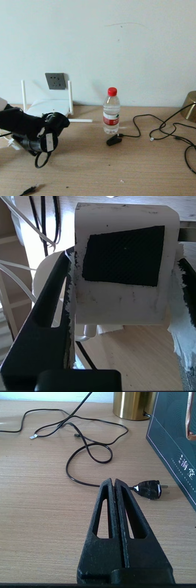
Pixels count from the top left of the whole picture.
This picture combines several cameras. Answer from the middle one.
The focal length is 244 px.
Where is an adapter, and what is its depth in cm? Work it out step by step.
Pixel: (123, 263)
Endpoints: (125, 324), (127, 204)
Size in the image = √((127 - 125)² + (324 - 204)²) = 120 px
True size ≈ 6.0 cm
Depth = focal length · true size / size in the image = 244 · 6.0 / 120 = 12.2 cm
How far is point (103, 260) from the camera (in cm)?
11.2
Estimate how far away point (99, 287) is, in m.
0.117
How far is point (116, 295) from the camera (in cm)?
11.8
